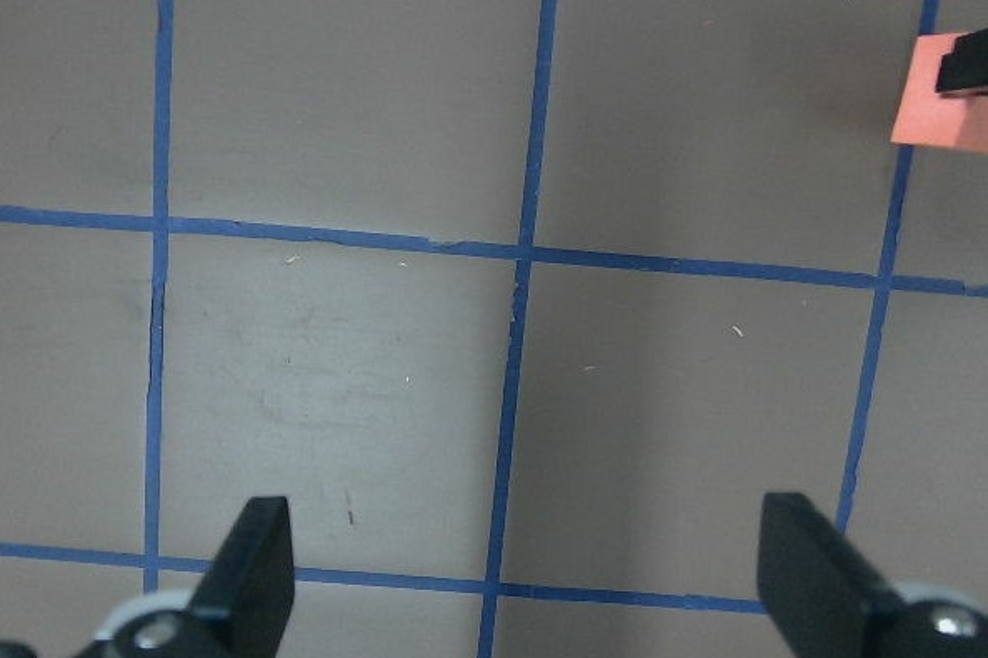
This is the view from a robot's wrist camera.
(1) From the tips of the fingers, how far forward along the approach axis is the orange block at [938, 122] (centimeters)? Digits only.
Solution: 29.5
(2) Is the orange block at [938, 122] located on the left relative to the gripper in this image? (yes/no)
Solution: No.
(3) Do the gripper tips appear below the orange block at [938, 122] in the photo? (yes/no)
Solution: Yes.
